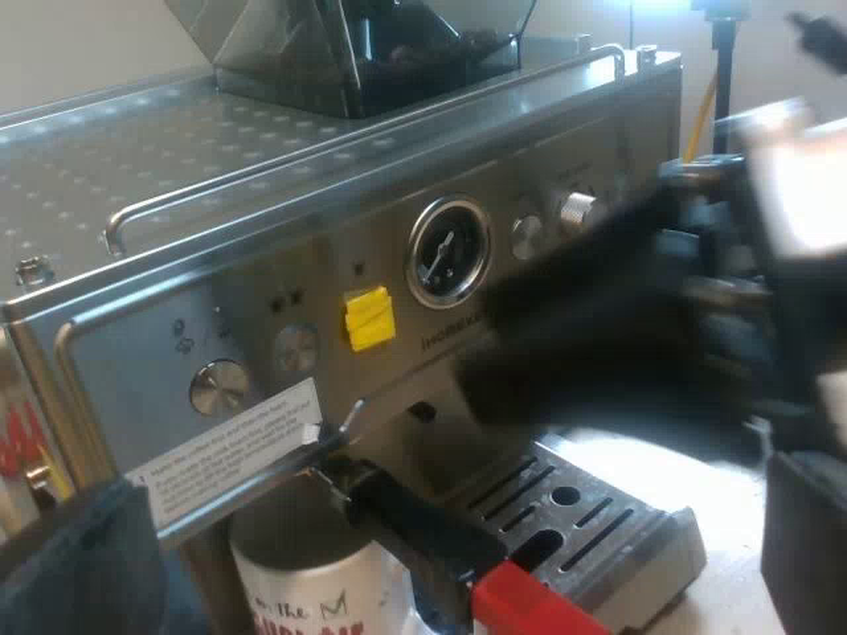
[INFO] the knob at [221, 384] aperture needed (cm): 1.9
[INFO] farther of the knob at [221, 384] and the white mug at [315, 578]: white mug
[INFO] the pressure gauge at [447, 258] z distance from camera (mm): 314
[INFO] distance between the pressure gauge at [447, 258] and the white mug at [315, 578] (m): 0.154
